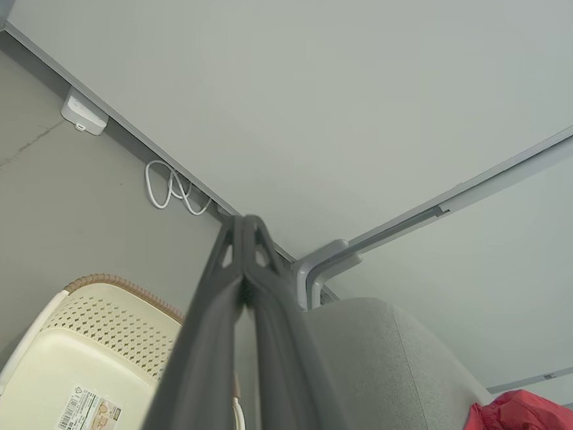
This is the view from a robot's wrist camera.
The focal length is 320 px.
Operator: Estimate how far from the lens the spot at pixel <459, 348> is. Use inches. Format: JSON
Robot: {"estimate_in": 51.9}
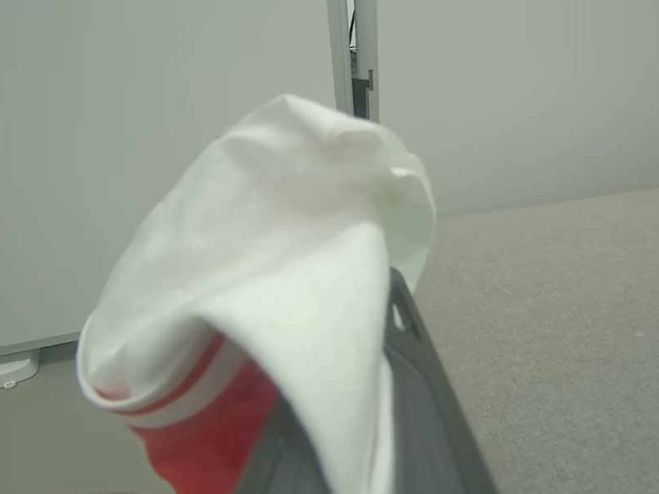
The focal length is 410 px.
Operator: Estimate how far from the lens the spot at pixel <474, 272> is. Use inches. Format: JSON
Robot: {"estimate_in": 15.4}
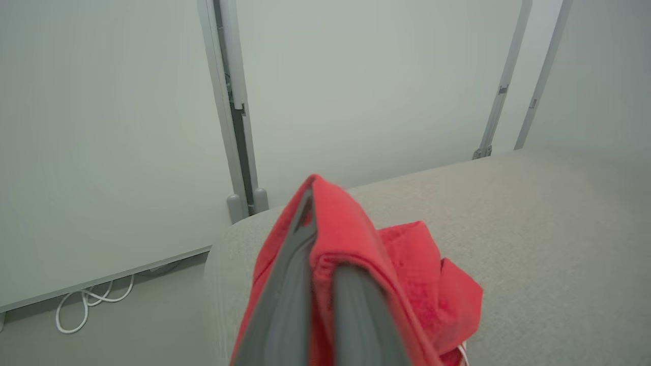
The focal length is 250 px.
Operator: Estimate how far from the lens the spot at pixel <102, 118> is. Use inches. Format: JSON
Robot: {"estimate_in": 20.5}
